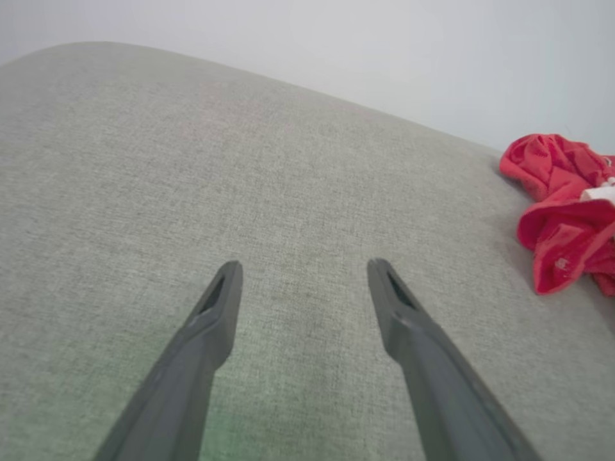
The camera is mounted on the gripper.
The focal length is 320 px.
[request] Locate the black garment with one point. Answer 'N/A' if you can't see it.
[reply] N/A
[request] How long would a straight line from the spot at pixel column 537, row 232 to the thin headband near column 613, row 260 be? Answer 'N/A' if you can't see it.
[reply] N/A
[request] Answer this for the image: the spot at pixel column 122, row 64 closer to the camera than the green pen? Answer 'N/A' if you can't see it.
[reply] N/A
[request] Tell me how far into the scene the spot at pixel column 366, row 421 sits, measured from the camera.
[reply] Roughly 13.3 cm
[request] Find the garment and give the pixel. Answer 'N/A' if you can't see it.
[reply] column 571, row 224
[request] In this picture, how far from the camera is the spot at pixel column 260, row 230?
[reply] Roughly 18.2 cm
